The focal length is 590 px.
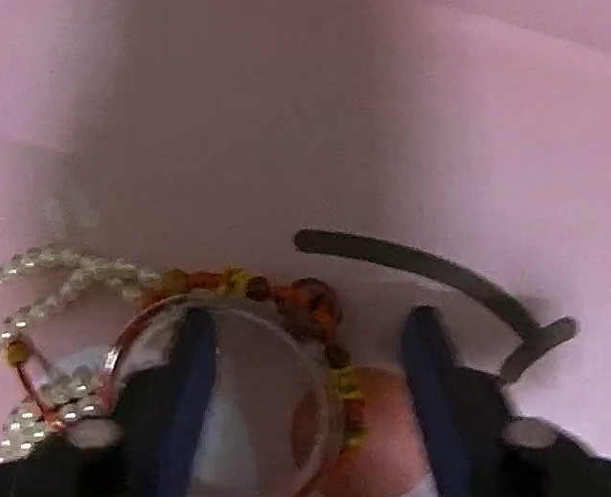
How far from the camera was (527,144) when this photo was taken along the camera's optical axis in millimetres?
132

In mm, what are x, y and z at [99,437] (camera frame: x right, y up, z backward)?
(-30, -29, -79)

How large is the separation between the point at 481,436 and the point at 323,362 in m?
0.052

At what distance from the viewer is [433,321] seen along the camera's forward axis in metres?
0.117

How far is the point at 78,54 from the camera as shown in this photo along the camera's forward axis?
151 mm

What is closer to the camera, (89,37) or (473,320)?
(473,320)

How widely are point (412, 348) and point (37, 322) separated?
99mm

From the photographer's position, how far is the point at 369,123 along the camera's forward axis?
0.138m

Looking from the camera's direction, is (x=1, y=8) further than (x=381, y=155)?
Yes

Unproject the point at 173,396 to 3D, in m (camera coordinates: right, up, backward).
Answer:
(-0.021, -0.025, -0.092)

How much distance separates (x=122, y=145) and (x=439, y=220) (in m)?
0.083

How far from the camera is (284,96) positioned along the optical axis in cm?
14.1

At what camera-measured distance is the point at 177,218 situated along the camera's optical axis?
143 millimetres

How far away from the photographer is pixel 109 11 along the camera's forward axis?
15.1 cm

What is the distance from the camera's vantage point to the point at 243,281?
0.136m

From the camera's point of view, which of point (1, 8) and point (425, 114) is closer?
point (425, 114)

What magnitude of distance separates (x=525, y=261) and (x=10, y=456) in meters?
0.147
